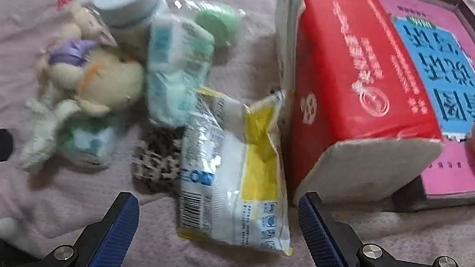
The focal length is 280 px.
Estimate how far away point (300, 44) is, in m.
0.157
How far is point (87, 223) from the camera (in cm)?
18.0
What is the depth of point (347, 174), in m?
0.131
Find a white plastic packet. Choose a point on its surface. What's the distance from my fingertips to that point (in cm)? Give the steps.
Where the fingertips would meet: at (222, 199), depth ≈ 12.9 cm
White plastic packet: at (233, 195), depth ≈ 15.5 cm
Forward = object depth − fingertip depth = 15.5 − 12.9 = 2.6 cm
Right of the fingertips ≈ 0.7 cm
Down from the fingertips ≈ 0.5 cm
Straight-line distance = √(forward² + right² + down²) = √(2.6² + 0.7² + 0.5²) = 2.7 cm
